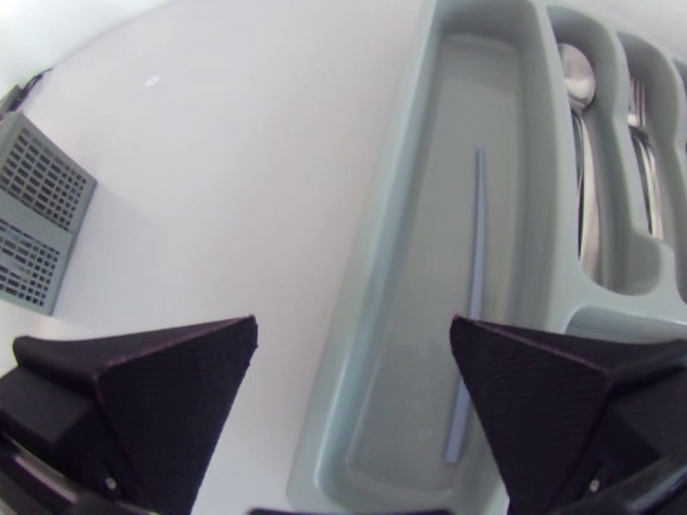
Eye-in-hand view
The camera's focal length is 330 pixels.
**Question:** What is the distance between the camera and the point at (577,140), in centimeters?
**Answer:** 17 cm.

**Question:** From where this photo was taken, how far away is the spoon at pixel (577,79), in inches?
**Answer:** 7 in.

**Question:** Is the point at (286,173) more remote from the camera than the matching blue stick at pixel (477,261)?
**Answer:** Yes.

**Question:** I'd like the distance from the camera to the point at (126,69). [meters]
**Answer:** 0.33 m.

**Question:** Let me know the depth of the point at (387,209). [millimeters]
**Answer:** 133 mm.

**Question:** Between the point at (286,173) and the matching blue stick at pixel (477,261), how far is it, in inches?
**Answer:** 5 in.

